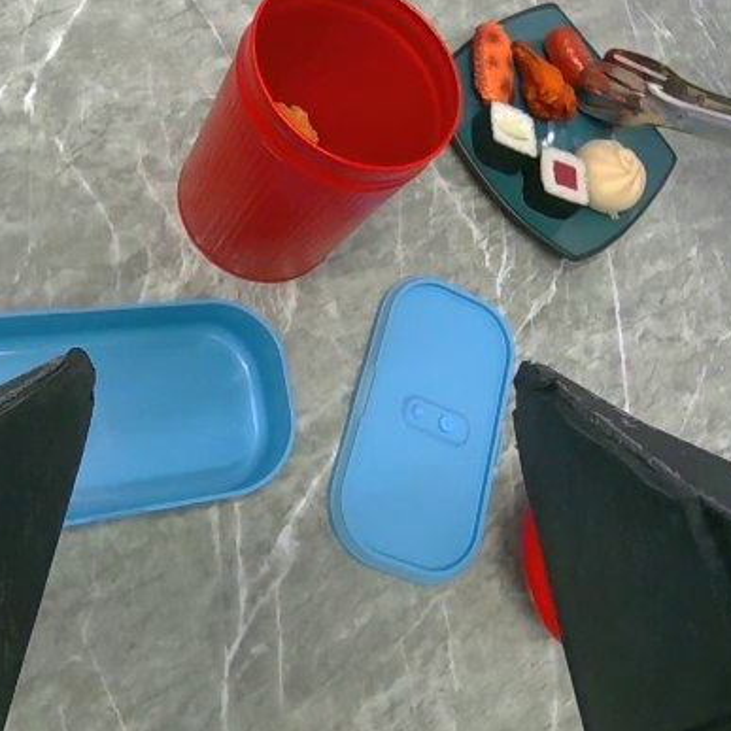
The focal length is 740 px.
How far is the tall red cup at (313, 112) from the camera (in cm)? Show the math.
Physical span ≈ 17.8 cm
Edge pixels: (191, 235), (417, 9)
Span in pixels = √((417 - 191)² + (235 - 9)²) = 320 px
Distance = focal length · physical span / span in pixels = 740 · 17.8 / 320 = 41.2 cm
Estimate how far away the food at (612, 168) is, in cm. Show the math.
Physical span ≈ 5.4 cm
Edge pixels: (606, 141), (622, 211)
Span in pixels = √((622 - 606)² + (211 - 141)²) = 72 px
Distance = focal length · physical span / span in pixels = 740 · 5.4 / 72 = 55.5 cm
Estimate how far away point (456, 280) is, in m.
0.51
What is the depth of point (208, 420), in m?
0.41
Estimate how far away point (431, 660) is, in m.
0.42
